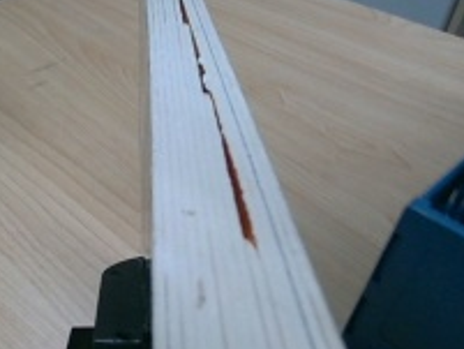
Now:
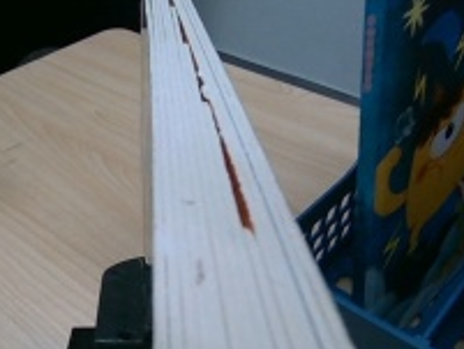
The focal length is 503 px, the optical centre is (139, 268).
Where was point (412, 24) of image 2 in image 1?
out of view
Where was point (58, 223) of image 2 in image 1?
[95, 160]
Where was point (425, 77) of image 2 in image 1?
out of view
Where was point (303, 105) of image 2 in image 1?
[405, 37]
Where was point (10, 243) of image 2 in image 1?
[32, 182]
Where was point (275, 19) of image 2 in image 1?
out of view
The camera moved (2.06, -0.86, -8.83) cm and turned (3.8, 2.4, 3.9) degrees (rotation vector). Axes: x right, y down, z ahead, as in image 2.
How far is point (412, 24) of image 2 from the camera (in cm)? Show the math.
Match in image 1: out of view, so can't triangulate
Depth ~ 19.9 cm
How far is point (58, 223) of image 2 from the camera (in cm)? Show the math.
Match in image 1: (95, 160)
Lens distortion: small
With the camera's turn undone = (95, 160) rotated by (-3.8, -2.4, -3.9) degrees = (68, 198)
Parallax in y = 198 - 223 = -25 px
Pixels from centre = 198 - 268 = -70 px
Depth = (focal length * move down - pixels from centre * move ahead) / parallax = (503 * (-0.86) - (-70) * (-8.83)) / (-25) = (-432.58 - 618.1) / (-25) = -1050.68 / (-25) = 42.0 cm
